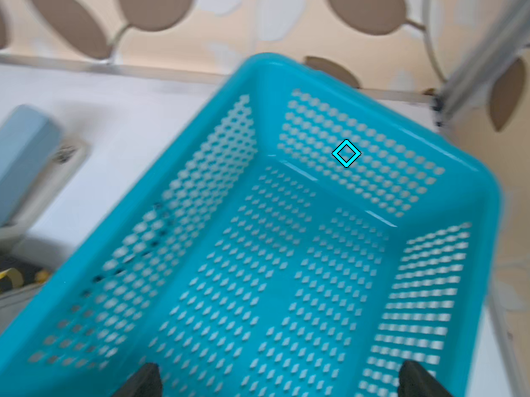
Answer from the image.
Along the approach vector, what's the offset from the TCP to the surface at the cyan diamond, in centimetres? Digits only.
24.1
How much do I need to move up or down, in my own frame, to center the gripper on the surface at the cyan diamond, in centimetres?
up by 0.6
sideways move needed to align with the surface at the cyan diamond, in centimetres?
right by 7.9
